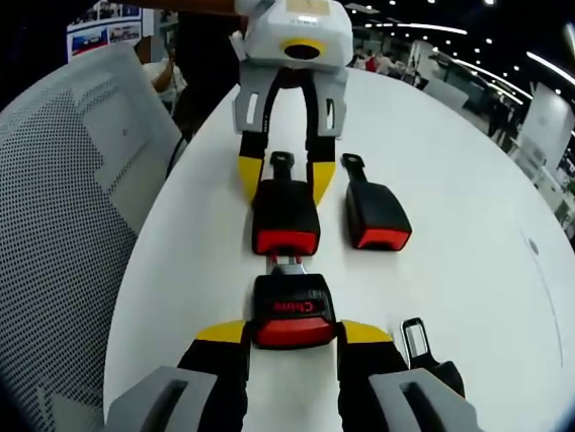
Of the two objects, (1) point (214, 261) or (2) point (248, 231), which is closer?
(1) point (214, 261)

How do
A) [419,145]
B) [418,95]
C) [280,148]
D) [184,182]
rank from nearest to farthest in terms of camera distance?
[184,182]
[280,148]
[419,145]
[418,95]

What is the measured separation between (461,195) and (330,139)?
0.860 ft

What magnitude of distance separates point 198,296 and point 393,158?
327 mm

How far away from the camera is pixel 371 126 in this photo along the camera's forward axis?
394mm

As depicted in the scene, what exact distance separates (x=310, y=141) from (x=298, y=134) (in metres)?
0.154

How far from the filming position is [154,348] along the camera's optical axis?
109 mm

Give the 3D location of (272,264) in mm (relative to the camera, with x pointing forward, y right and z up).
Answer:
(161, -11, -37)

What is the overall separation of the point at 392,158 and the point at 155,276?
35.0 centimetres

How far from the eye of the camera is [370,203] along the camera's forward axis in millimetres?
182

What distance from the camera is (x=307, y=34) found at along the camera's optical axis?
105 mm

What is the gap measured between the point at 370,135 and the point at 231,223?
308 millimetres

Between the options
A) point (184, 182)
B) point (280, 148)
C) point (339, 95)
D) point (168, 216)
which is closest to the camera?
point (339, 95)

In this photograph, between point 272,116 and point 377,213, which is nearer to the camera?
point 377,213

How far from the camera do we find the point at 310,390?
0.104 metres

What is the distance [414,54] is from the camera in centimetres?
322.3

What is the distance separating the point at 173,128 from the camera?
0.892 ft

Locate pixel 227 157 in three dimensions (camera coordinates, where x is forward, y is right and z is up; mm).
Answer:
(269, -79, 77)

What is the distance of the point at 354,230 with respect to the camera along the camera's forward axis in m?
0.179

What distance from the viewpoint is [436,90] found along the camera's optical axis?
107.5cm

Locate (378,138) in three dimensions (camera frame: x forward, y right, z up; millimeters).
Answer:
(356, 168, 144)

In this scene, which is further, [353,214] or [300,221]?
[353,214]

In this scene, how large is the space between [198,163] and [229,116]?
0.557 feet
